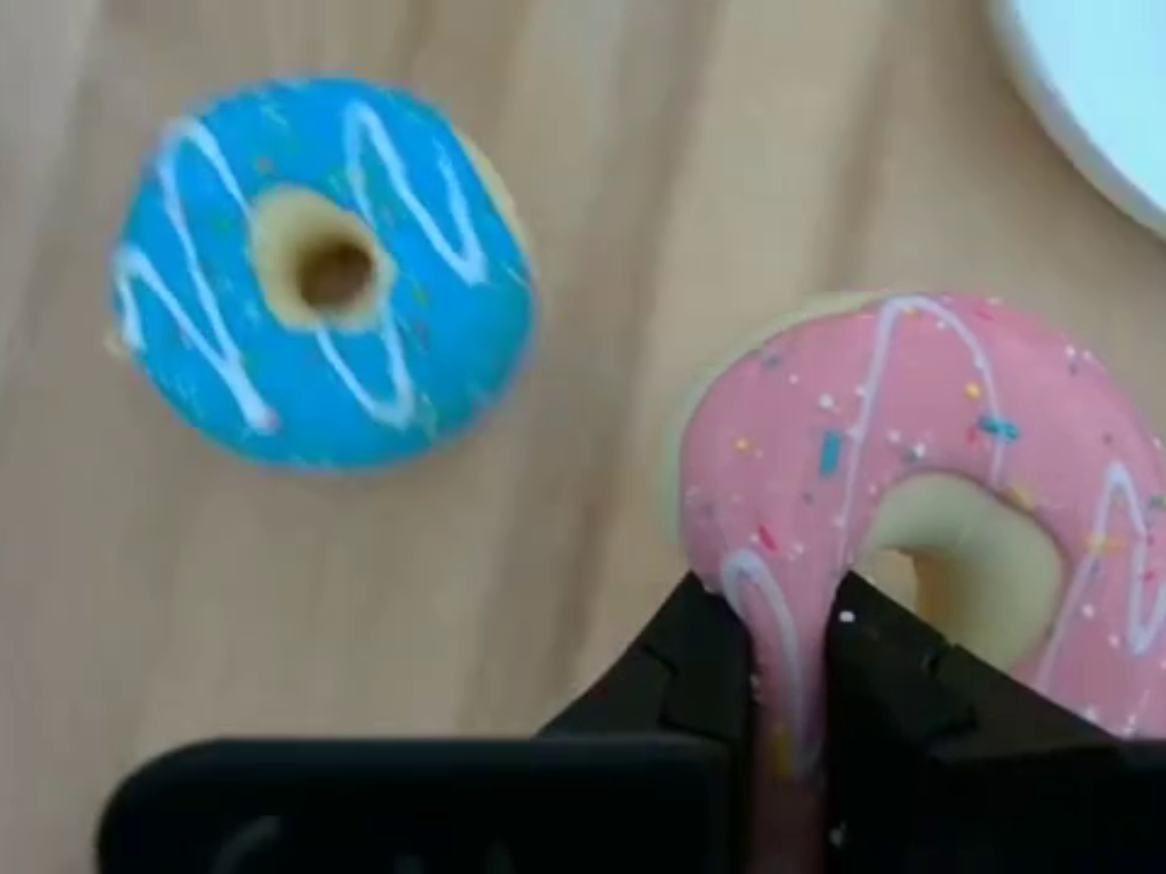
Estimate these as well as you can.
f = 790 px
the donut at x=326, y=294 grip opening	80 mm
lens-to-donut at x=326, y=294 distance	172 mm
